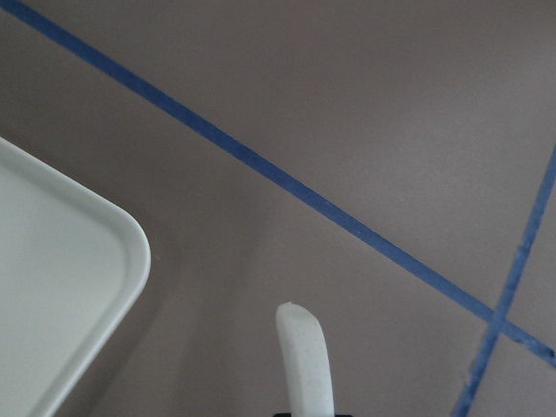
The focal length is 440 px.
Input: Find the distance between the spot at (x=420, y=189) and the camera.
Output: about 11.8 inches
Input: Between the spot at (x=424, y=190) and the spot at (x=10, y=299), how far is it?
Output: about 10.0 inches
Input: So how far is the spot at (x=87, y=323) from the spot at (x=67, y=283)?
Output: about 0.9 inches
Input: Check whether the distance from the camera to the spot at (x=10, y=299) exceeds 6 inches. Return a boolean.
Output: true
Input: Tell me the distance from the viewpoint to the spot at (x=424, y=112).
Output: about 12.4 inches
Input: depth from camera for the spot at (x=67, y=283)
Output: about 9.1 inches
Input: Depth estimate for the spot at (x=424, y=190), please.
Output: about 11.9 inches
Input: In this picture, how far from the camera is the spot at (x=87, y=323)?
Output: about 9.1 inches
